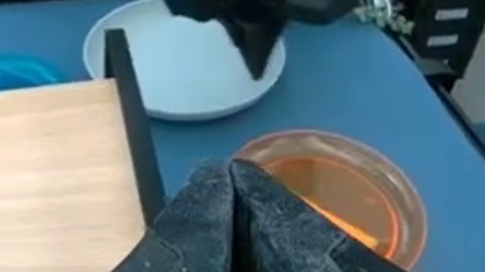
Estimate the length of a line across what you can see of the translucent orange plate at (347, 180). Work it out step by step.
Real size: about 13.9 cm
Edges: (278, 133), (425, 237)
Size in pixels = sqrt((425 - 278)^2 + (237 - 133)^2) = 180 px
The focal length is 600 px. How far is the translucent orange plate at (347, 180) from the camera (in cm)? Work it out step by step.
Depth = focal length * real size / size in pixels = 600 * 13.9 / 180 = 46.3 cm
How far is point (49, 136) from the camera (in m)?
0.32
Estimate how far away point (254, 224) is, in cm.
8.0
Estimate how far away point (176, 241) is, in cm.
7.3
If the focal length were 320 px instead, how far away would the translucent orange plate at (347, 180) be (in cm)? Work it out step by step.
Depth = focal length * real size / size in pixels = 320 * 13.9 / 180 = 24.7 cm
